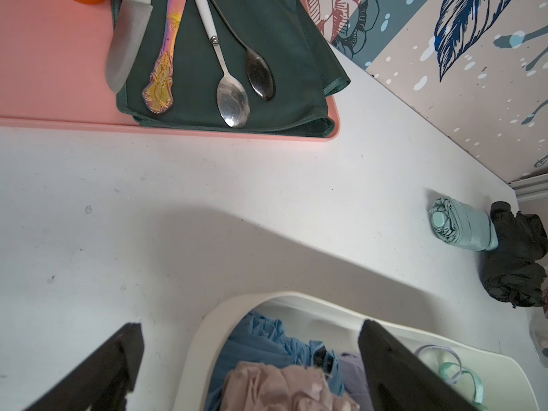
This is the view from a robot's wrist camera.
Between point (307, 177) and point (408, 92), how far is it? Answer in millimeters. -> 353
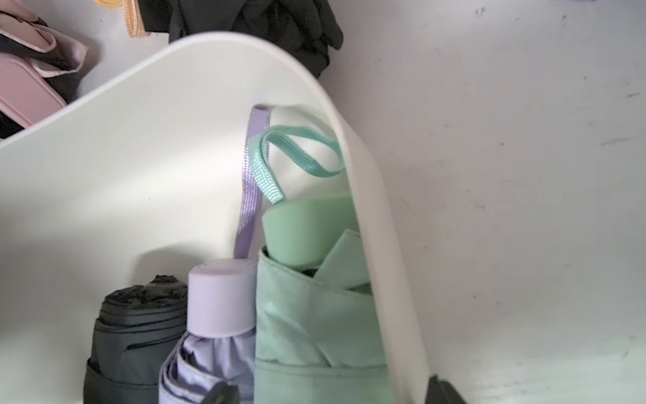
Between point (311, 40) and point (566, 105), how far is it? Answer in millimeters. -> 104
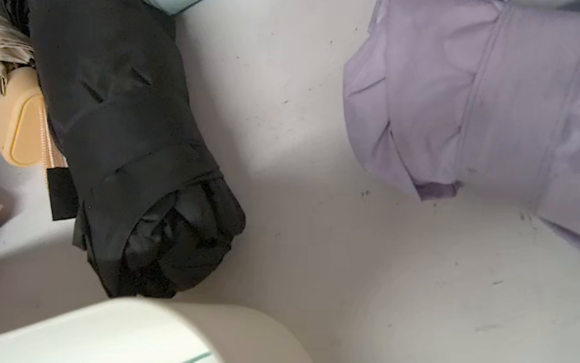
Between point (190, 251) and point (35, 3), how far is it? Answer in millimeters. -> 143
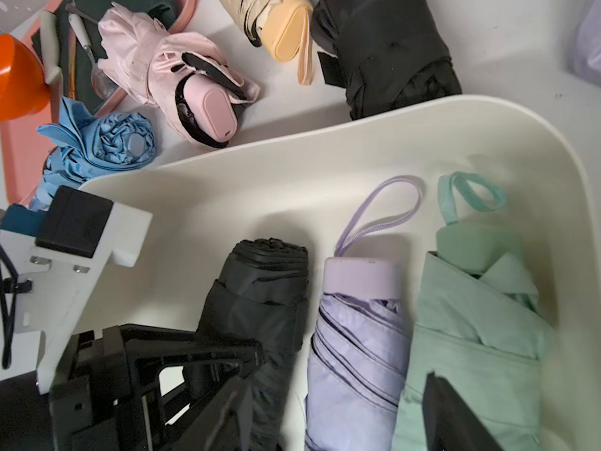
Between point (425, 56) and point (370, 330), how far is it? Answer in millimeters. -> 152
